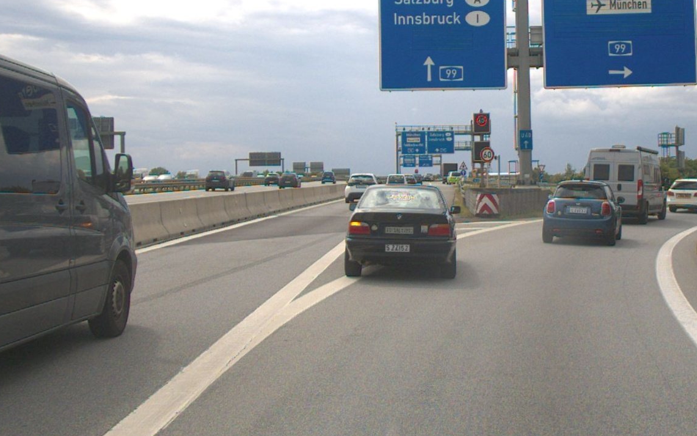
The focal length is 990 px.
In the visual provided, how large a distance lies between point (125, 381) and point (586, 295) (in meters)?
7.22

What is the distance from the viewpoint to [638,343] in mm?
9143

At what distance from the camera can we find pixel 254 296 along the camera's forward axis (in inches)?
492

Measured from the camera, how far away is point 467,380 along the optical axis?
7487 millimetres

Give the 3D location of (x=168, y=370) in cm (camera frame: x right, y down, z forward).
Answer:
(-139, 113, 787)

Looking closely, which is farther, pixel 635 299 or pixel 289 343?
pixel 635 299

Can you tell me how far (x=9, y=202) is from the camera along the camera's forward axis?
273 inches

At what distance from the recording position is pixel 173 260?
17.8m

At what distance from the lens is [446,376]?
7566 mm

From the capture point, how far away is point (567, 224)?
22524mm

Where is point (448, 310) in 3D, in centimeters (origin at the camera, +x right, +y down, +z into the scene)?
(114, 101, 1124)

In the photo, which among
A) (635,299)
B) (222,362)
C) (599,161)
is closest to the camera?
(222,362)

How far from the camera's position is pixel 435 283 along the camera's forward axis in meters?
14.0

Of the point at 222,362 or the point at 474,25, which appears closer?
the point at 222,362

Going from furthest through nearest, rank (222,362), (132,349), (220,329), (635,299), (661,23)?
(661,23), (635,299), (220,329), (132,349), (222,362)

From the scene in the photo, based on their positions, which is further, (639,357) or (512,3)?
(512,3)

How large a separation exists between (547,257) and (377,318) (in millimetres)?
9059

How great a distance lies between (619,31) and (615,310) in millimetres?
34819

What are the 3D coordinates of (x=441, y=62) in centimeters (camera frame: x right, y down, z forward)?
(421, -671, 4417)

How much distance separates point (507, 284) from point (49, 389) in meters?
8.08

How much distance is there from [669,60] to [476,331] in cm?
3710

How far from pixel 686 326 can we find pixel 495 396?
154 inches

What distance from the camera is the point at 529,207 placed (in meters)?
37.6
